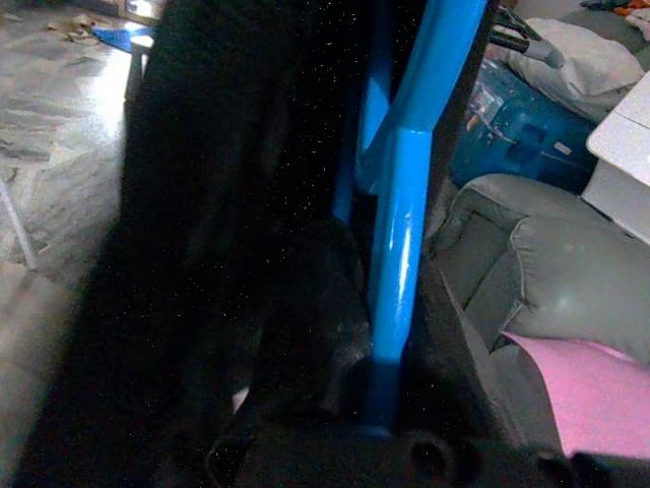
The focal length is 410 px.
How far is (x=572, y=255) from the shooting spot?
678mm

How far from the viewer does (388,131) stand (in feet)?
0.216

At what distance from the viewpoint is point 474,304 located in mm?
810

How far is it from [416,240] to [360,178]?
0.088 feet

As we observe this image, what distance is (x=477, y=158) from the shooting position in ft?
3.062

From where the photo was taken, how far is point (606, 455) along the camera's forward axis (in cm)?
6.2

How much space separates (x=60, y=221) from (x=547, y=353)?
46.74 inches

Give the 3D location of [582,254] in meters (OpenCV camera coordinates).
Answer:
(0.435, 0.030, 0.682)

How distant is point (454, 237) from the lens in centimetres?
92.6

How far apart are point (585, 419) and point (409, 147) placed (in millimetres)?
658

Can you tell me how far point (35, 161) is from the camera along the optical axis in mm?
1269

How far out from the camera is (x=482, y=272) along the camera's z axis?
81.8 cm

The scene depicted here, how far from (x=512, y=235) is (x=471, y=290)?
0.153m

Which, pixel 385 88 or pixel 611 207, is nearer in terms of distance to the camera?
pixel 385 88

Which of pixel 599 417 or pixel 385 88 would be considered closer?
pixel 385 88

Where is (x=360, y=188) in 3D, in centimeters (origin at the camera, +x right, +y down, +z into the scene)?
(0.8, -1.0, 8.6)

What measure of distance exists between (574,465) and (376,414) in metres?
0.031

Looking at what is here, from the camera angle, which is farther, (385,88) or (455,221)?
(455,221)

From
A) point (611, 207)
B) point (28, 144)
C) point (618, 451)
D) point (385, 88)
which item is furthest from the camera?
point (28, 144)

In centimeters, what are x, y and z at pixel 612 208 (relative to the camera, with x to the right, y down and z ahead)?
(58.0, -5.6, 81.3)

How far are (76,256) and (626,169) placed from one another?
4.041 ft

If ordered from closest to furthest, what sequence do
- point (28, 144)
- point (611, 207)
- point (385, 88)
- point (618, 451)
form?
point (385, 88) < point (618, 451) < point (611, 207) < point (28, 144)

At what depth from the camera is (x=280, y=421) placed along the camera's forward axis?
0.220 ft
